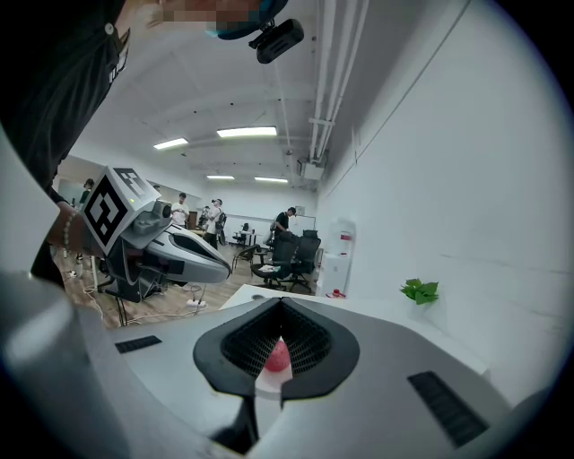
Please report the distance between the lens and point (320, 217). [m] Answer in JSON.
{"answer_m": 3.76}
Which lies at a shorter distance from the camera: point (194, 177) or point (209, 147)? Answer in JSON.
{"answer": "point (209, 147)"}
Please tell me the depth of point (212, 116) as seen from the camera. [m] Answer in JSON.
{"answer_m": 2.31}
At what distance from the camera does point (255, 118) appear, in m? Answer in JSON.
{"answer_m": 2.44}
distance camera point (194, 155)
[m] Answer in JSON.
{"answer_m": 3.66}
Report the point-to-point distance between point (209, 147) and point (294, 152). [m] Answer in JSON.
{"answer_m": 2.44}
